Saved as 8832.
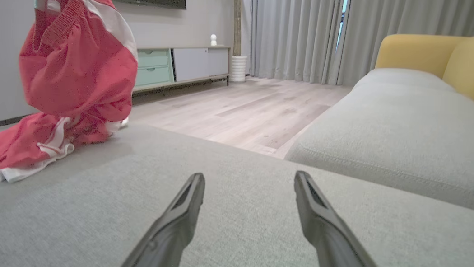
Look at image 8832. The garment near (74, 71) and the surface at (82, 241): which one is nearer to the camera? The surface at (82, 241)
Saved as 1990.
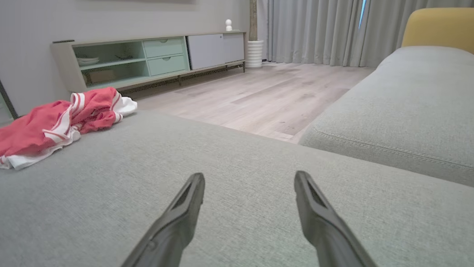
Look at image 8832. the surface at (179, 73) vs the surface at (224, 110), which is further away The surface at (179, 73)
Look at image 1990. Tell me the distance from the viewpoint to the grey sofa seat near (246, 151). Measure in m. 0.30 metres
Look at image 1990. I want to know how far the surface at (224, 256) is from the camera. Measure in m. 0.15 metres
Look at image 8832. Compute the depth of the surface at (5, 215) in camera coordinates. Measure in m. 0.23 metres
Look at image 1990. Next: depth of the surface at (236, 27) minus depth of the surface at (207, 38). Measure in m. 0.83 metres
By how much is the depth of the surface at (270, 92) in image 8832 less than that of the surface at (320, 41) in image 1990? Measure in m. 0.62 metres
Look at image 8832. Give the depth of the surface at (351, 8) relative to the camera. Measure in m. 3.00 metres
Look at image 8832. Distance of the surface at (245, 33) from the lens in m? 3.80 metres
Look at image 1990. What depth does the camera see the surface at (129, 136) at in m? 0.37 metres
